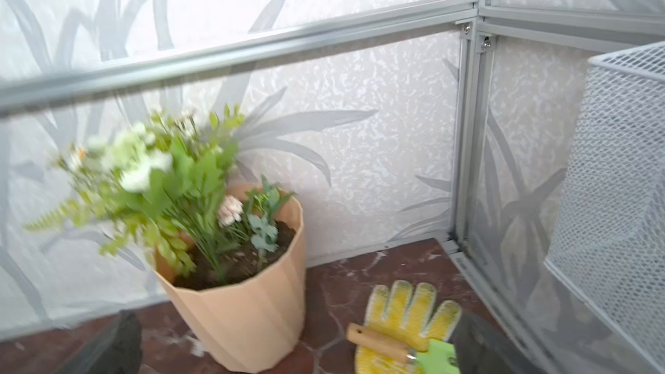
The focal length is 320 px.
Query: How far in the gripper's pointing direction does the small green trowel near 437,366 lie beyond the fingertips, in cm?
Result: ~17.4 cm.
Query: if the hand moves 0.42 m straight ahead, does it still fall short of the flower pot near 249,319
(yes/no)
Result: No.
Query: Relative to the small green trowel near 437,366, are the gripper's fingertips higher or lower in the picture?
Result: Higher.
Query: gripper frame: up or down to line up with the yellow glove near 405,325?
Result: Down.
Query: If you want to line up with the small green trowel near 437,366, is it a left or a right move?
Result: Right.
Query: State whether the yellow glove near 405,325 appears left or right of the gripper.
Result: Right.
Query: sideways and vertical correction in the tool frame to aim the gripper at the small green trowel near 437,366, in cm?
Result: 17.4 cm to the right and 31.5 cm down.
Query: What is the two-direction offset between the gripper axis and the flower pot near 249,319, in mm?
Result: 55 mm to the left and 247 mm down.
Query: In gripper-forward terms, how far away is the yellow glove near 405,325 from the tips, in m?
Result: ~0.227 m.
